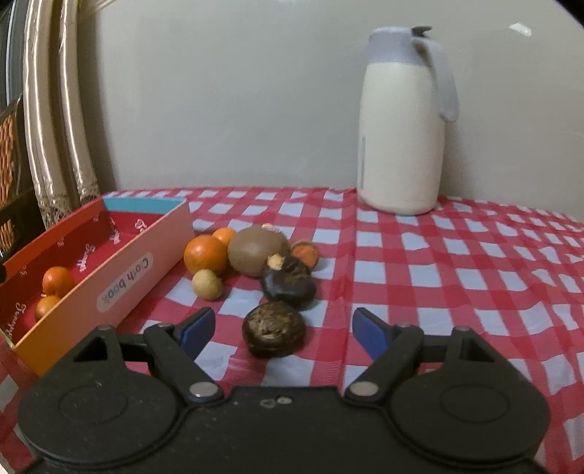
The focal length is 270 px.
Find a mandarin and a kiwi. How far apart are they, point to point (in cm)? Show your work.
Mandarin: pixel (205, 252), depth: about 23.6 cm
Kiwi: pixel (250, 249), depth: about 23.7 cm
Offset in the image plane: about 4.1 cm
Depth offset = 23.7 - 23.6 = 0.1 cm
Straight-line distance = sqrt(offset in the image plane^2 + depth offset^2) = sqrt(4.1^2 + 0.1^2) = 4.1 cm
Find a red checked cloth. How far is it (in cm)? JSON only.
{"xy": [497, 270], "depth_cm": 22.9}
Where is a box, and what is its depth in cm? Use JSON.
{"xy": [102, 252], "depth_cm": 30.5}
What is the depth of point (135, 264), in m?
0.215
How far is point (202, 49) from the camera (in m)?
0.409
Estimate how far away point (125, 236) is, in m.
0.336
